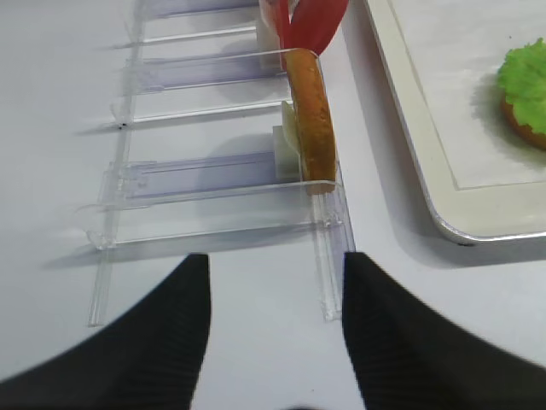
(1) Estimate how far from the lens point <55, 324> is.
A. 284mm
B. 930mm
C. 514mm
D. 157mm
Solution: A.
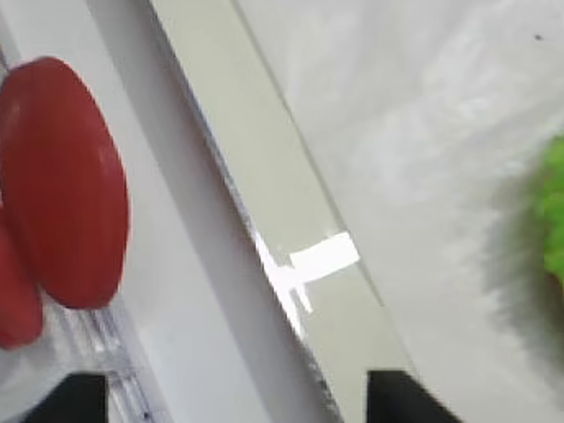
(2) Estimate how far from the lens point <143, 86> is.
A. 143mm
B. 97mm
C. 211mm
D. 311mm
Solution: D.
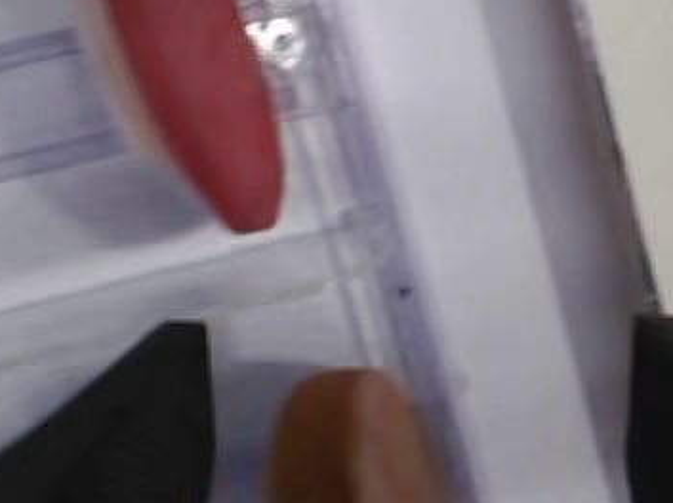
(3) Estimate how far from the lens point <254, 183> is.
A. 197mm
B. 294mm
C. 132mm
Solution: A.
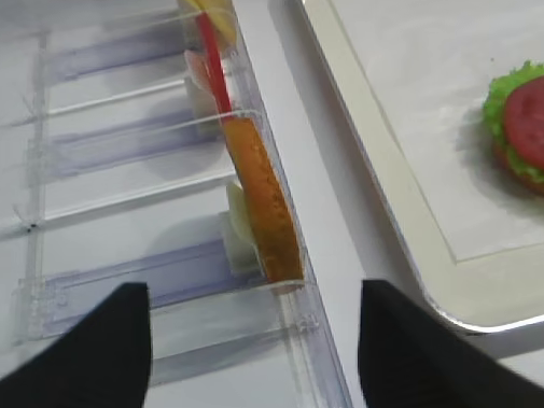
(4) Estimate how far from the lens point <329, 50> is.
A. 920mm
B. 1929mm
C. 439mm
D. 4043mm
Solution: C.
